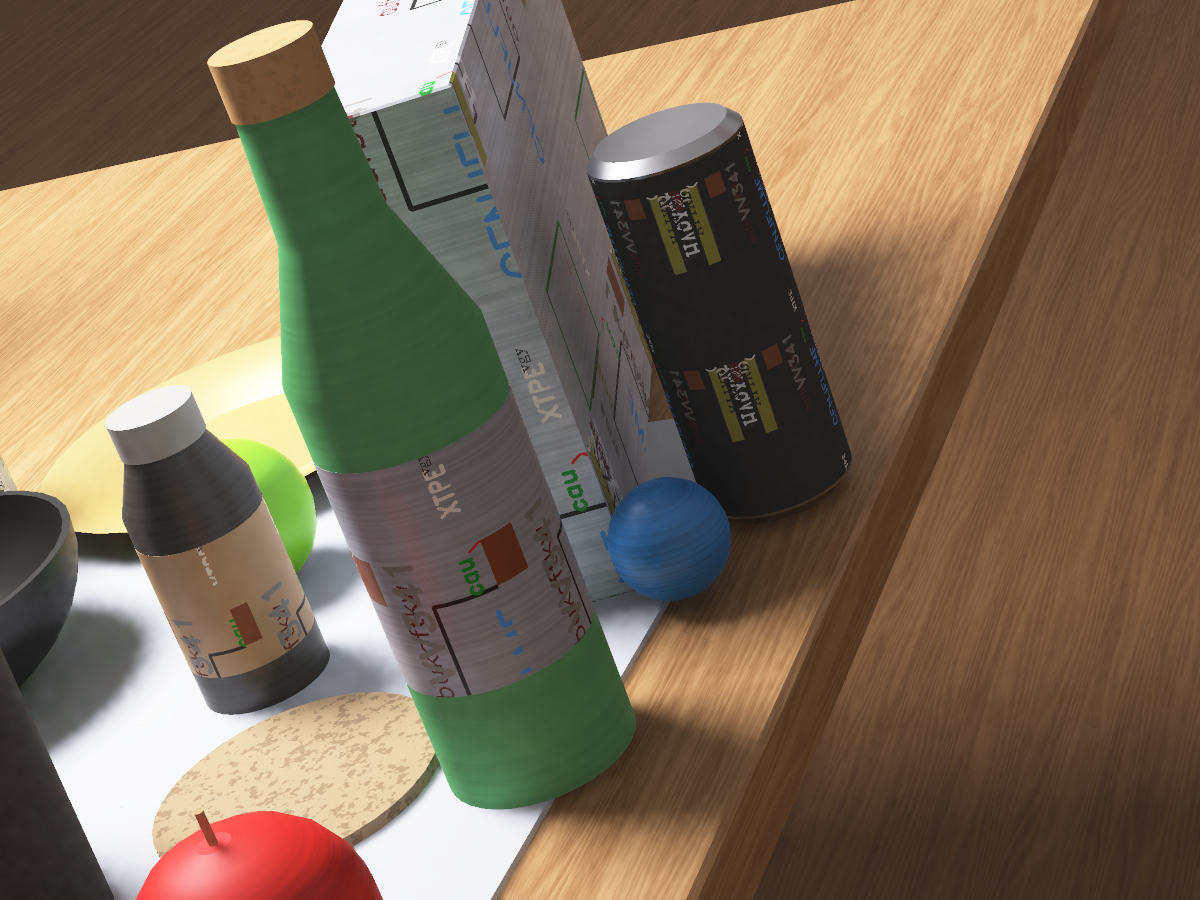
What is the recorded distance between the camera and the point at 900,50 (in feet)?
4.23

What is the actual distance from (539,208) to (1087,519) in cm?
136.4

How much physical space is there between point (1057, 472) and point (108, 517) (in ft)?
4.45

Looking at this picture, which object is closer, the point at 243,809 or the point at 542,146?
the point at 243,809

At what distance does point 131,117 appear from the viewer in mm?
4539

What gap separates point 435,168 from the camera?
0.80m

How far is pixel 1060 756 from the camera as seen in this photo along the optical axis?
1.87 meters

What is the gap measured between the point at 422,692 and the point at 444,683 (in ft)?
0.04

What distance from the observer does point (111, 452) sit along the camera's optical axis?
1.11 metres

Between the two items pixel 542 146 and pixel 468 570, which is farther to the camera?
pixel 542 146

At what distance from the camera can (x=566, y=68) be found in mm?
1025

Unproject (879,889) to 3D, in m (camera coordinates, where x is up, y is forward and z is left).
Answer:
(-0.303, 1.802, -0.193)

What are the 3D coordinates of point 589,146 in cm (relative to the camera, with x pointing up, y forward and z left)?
(11.9, 102.7, 0.4)

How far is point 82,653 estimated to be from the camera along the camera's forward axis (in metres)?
0.96

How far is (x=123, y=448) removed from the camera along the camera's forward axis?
84.6 cm

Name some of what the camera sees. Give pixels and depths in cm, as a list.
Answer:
- bottle (423, 452): 71.5 cm
- coaster (310, 769): 81.7 cm

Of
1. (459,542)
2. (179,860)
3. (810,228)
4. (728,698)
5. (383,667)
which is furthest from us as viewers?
(810,228)

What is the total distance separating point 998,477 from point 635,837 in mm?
1593
